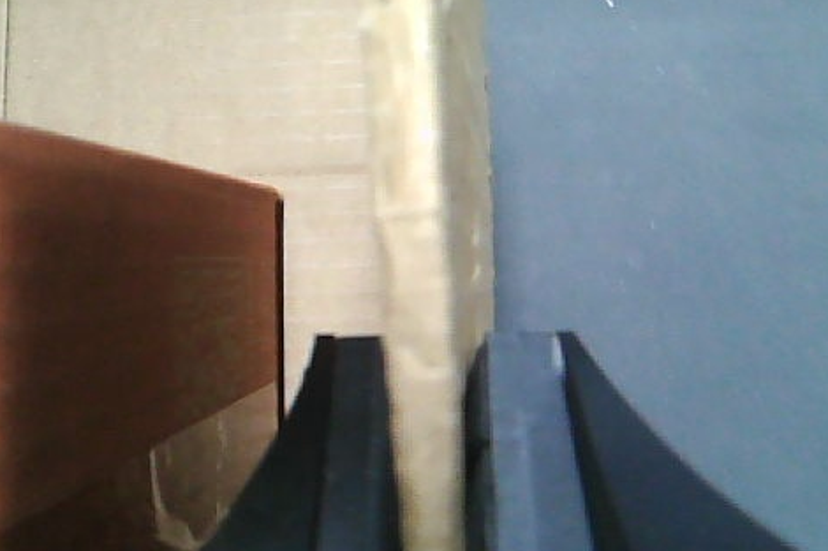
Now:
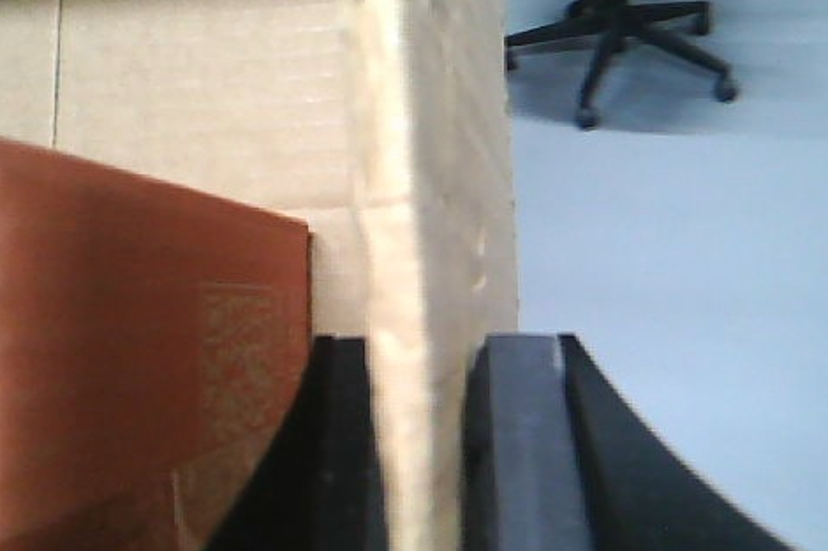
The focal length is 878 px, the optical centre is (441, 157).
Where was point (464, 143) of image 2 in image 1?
[472, 138]
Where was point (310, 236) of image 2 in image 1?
[280, 203]
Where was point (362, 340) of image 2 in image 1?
[373, 348]
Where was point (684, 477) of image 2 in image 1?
on the gripper
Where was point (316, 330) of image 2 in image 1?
[283, 298]
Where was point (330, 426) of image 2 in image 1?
on the gripper
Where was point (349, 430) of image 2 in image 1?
on the gripper
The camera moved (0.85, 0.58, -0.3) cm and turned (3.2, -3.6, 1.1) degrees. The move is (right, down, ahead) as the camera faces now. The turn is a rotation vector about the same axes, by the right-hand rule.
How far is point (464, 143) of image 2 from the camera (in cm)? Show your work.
In image 1: (472, 138)
Lens distortion: small
Corrected for the turn = (472, 138) rotated by (-3.2, 3.6, -1.1) degrees = (528, 186)
Shift in x = 528 - 464 = 64 px
Pixels from centre = 528 - 441 = 87 px
Depth = (focal length · move right - pixels from centre · move ahead) / shift = (878 · 0.85 - 87 · (-0.3)) / 64 = (746.3 - (-26.1)) / 64 = 772.4 / 64 = 12.1 cm
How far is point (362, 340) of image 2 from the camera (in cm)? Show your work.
In image 1: (373, 348)
Lens distortion: small
Corrected for the turn = (373, 348) rotated by (-3.2, 3.6, -1.1) degrees = (432, 400)
Shift in x = 432 - 362 = 70 px
Pixels from centre = 432 - 441 = -9 px
Depth = (focal length · move right - pixels from centre · move ahead) / shift = (878 · 0.85 - (-9) · (-0.3)) / 70 = (746.3 - 2.7) / 70 = 743.6 / 70 = 10.6 cm
